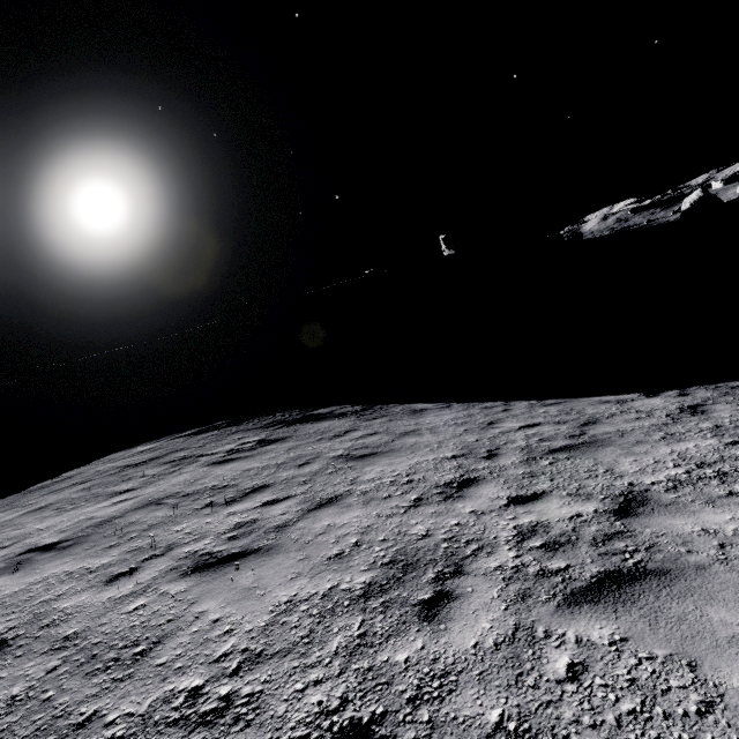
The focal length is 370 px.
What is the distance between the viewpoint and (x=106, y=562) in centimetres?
530

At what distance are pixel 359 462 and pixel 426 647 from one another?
17.7 ft

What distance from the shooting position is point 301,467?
8.42 metres

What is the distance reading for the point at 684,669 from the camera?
7.25 ft

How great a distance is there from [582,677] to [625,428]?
21.0ft

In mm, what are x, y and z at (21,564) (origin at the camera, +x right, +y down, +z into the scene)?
(-5425, 3032, 5758)

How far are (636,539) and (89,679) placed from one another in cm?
504

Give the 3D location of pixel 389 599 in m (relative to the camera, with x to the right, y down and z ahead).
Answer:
(0.18, 2.09, 3.35)

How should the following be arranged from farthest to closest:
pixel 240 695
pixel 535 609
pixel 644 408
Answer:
1. pixel 644 408
2. pixel 535 609
3. pixel 240 695

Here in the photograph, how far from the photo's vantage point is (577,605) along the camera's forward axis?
287 centimetres

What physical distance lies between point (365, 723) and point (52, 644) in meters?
3.43

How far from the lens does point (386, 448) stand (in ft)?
28.8

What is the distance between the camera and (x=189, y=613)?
12.1 feet

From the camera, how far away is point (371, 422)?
1203 cm

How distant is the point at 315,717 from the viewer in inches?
91.6

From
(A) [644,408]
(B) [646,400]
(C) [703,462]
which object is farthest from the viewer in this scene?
(B) [646,400]

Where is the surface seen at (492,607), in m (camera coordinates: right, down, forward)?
(1.00, 1.94, 3.01)

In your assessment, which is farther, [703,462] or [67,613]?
[703,462]

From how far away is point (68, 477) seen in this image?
13.9m

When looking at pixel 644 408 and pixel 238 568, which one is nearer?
pixel 238 568

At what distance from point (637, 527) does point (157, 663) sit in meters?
4.68

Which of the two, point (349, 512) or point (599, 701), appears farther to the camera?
point (349, 512)

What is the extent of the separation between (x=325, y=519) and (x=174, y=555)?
2.09m
